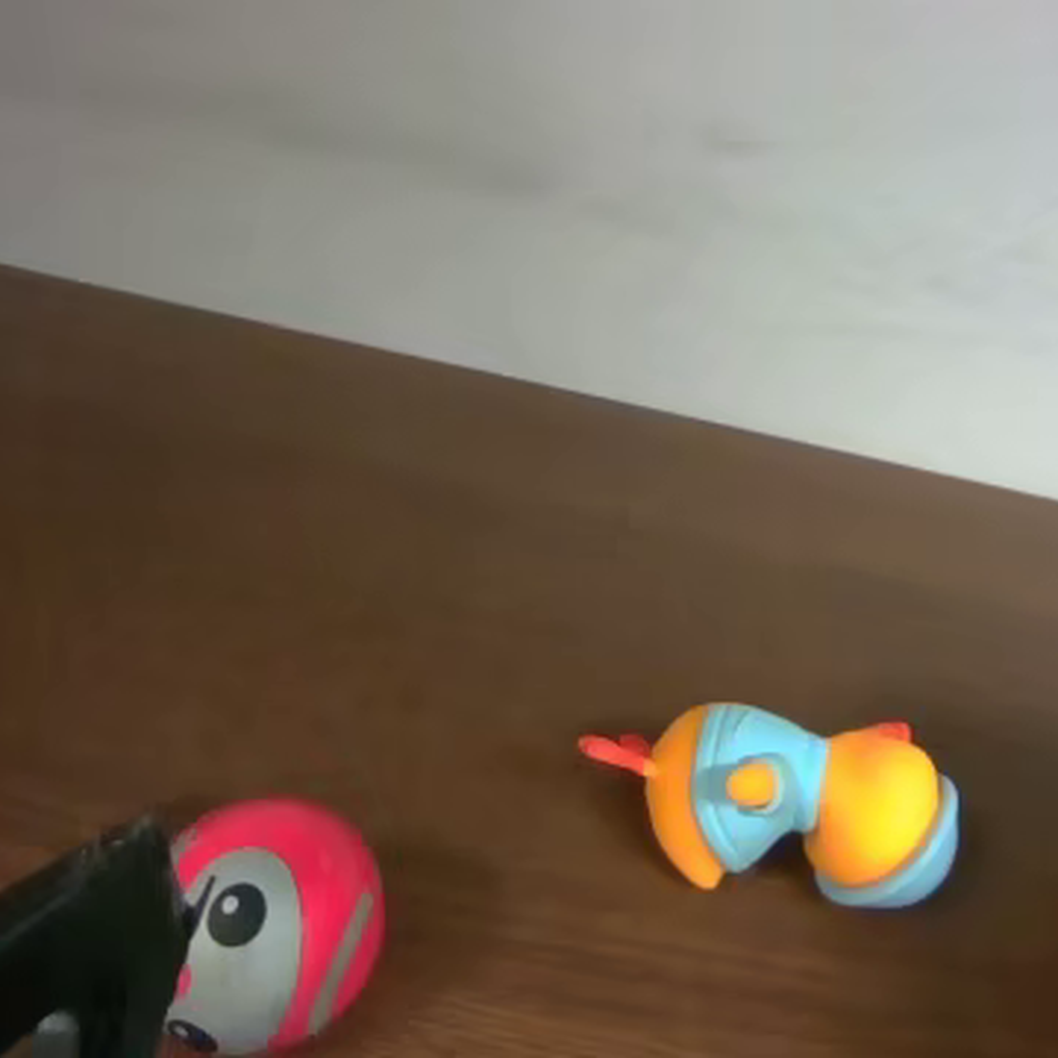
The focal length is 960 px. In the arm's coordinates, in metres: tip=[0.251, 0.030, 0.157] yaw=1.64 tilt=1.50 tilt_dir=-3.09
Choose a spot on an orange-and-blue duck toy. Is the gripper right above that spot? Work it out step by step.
Orange-and-blue duck toy: pixel (750, 780)
Going straight down, the gripper lands: below the picture
Error right in the picture ≈ 0.056 m
Error up in the picture ≈ 0.141 m
Picture right, in the arm's axes = (cos(yaw), sin(yaw)) = (cos(1.64), sin(1.64)) = (-0.069, 0.998)
Picture up, in the arm's axes = (-sin(yaw), cos(yaw)) = (-0.998, -0.069)
Move = error right · picture right + error up · picture up = 0.056 · (-0.069, 0.998) + 0.141 · (-0.998, -0.069) = (-0.145, 0.046) m
Goal = tip + move = (0.251, 0.030) + (-0.145, 0.046) = (0.106, 0.076) m
Length of the move = √((-0.145)² + 0.046²) = 0.152 m
Lined up (within 0.02 m)? 0.152 ≥ 0.02, so no
